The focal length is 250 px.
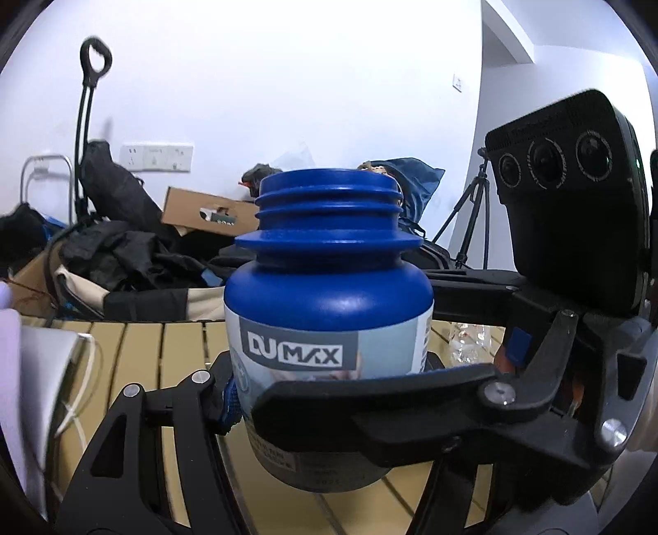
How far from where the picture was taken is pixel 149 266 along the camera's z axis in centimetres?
39.8

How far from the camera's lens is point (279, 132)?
29.97 inches

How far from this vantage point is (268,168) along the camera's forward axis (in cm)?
73.5

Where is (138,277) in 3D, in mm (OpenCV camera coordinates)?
(-358, 24, 380)

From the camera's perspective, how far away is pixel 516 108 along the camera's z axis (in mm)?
922

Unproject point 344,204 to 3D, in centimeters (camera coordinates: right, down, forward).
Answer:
(0.4, -1.6, 6.6)

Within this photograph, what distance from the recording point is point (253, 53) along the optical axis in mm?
593

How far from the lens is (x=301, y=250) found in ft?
0.209

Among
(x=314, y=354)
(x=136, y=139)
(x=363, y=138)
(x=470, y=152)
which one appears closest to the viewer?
(x=314, y=354)

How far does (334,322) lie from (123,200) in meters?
0.652

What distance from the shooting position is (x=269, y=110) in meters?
0.713

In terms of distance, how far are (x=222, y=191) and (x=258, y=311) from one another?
2.638 ft

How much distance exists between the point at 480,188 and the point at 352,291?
3.798 ft

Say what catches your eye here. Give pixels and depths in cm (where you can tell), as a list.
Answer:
- blue plastic jar (329, 288)
- tripod (473, 214): 100.5 cm

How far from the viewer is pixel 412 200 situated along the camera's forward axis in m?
0.877

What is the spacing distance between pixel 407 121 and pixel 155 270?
3.555ft

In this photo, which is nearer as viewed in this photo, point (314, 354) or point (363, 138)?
point (314, 354)

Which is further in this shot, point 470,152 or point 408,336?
point 470,152
